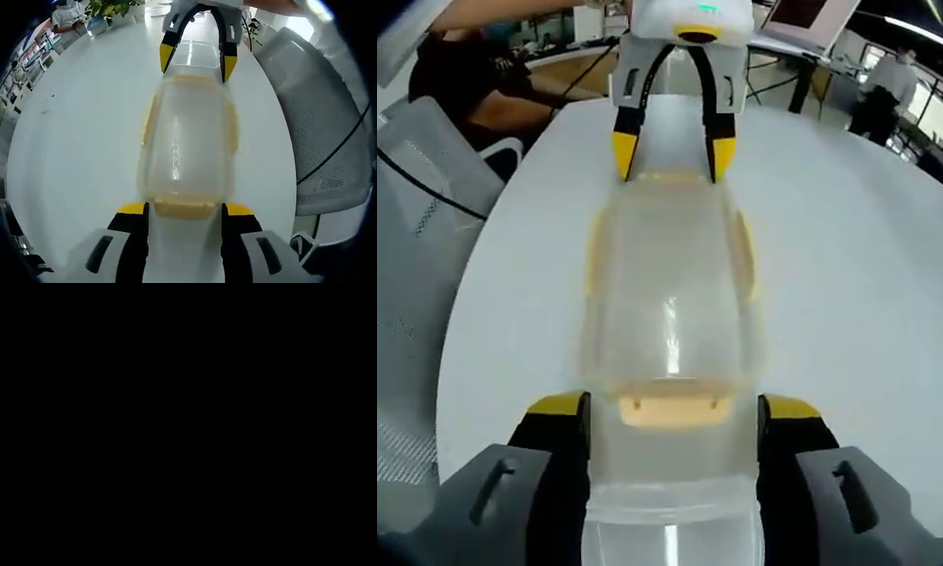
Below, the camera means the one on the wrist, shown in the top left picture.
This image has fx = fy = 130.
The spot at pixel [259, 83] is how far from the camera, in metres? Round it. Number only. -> 0.21
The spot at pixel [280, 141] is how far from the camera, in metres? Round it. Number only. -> 0.17
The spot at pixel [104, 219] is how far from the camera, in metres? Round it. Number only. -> 0.12
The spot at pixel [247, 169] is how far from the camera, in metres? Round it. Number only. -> 0.15
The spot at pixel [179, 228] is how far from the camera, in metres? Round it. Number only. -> 0.12
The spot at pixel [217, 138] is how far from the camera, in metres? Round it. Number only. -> 0.16
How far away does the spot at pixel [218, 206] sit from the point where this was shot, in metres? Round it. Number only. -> 0.13
